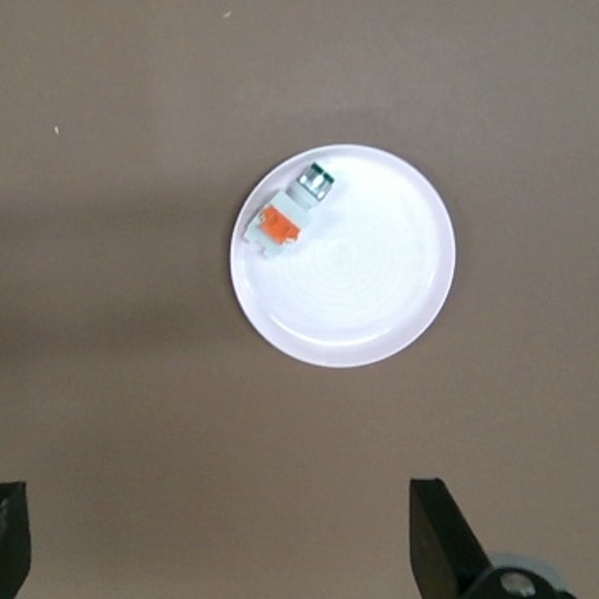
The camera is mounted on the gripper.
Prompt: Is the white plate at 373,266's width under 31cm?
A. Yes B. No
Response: A

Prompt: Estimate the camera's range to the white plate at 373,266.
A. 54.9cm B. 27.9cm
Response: A

